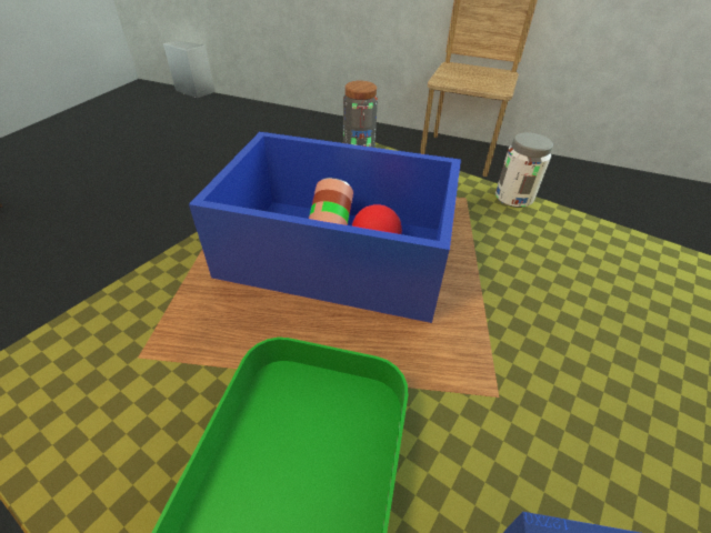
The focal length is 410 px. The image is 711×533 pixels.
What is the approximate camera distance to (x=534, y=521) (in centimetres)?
20.3

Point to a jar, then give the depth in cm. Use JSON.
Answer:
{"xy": [360, 113], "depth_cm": 71.6}

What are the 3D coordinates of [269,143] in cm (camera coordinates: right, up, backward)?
(-12.9, 18.4, -61.1)

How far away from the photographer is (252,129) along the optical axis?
272.5cm

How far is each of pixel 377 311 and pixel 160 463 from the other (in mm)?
280

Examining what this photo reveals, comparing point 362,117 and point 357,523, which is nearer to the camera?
point 357,523

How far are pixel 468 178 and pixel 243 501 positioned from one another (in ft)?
2.074

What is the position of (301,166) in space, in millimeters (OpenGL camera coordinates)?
(-82, 154, -623)

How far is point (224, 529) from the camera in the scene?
33.6 cm

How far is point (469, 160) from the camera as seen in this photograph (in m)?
2.483

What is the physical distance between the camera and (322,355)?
1.426 feet

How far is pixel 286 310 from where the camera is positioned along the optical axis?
1.689ft

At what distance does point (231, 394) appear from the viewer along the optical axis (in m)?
0.393

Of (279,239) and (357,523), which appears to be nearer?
(357,523)

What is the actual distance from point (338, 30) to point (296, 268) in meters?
2.543

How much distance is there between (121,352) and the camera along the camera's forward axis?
0.463m

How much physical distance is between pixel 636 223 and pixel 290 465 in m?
2.258

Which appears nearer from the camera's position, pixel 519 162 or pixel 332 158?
pixel 332 158
